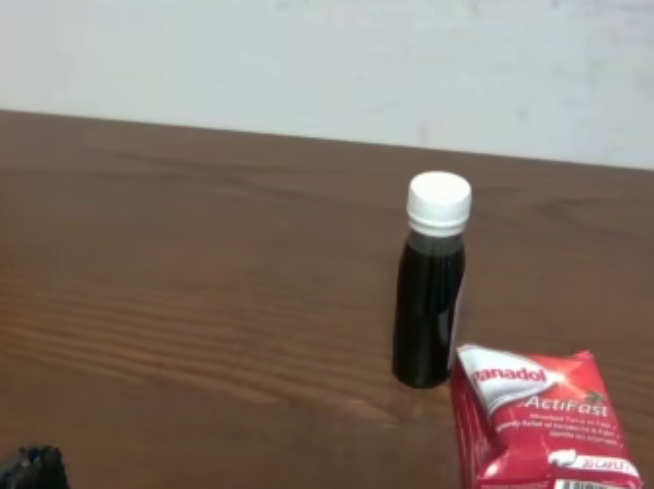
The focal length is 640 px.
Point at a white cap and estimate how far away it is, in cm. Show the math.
Pixel: (440, 191)
Opposite edges: (438, 171), (438, 236)
Size in pixels = 236 - 171 = 65 px
Actual size ~ 3.2 cm
Depth = focal length * actual size / size in pixels = 640 * 3.2 / 65 = 31.5 cm
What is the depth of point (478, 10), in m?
0.540
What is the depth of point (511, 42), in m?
0.548
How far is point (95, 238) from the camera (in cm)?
47.2
